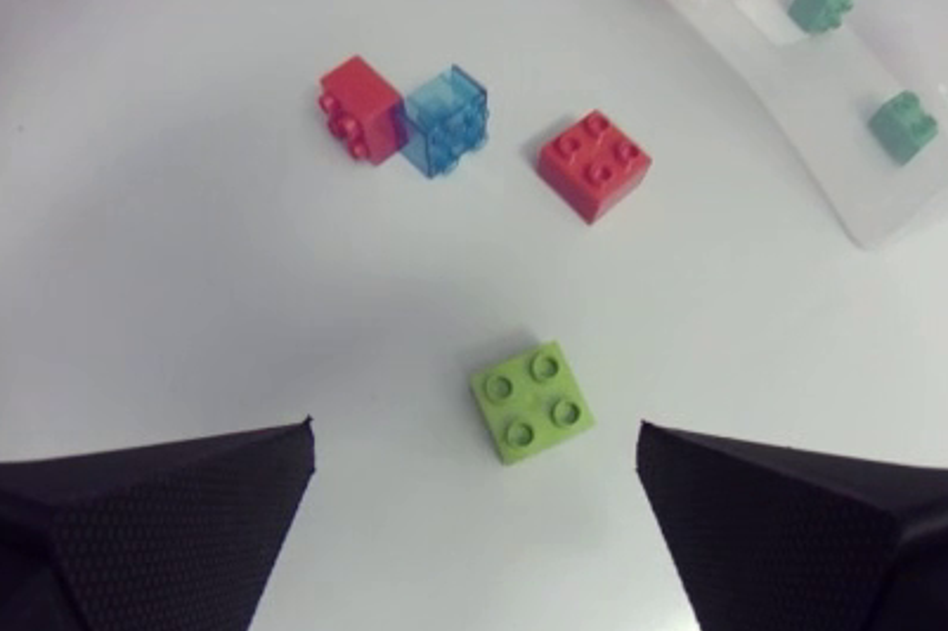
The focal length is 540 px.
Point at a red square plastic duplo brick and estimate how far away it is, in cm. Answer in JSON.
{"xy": [589, 164], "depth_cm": 19.3}
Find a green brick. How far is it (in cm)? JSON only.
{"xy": [528, 393], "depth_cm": 17.0}
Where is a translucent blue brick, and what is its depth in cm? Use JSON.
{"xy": [447, 102], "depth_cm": 18.9}
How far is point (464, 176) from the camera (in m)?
0.214
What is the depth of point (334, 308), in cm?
19.7
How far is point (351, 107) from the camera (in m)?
0.188
